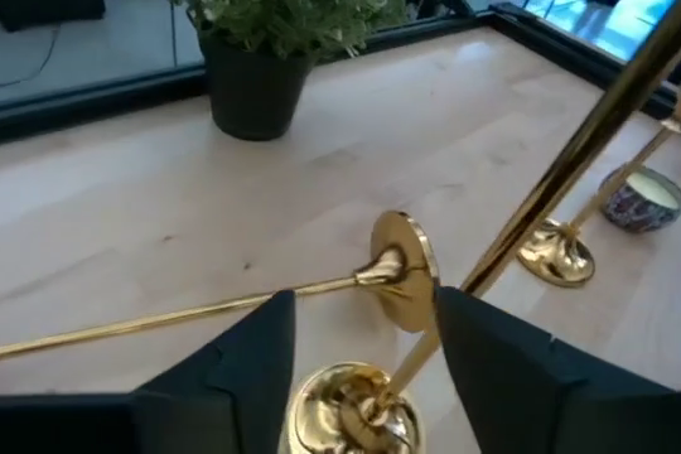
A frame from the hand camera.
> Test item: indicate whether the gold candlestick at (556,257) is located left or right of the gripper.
Right
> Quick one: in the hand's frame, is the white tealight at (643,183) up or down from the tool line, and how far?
Down by 3 centimetres
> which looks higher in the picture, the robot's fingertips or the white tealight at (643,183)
The white tealight at (643,183)
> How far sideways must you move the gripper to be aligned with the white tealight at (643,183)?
Right by 27 centimetres
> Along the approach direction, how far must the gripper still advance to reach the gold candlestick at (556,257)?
~18 centimetres
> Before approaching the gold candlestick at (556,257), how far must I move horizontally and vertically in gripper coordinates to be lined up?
Right by 16 centimetres / down by 6 centimetres
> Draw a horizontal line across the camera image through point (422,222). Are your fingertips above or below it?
Below
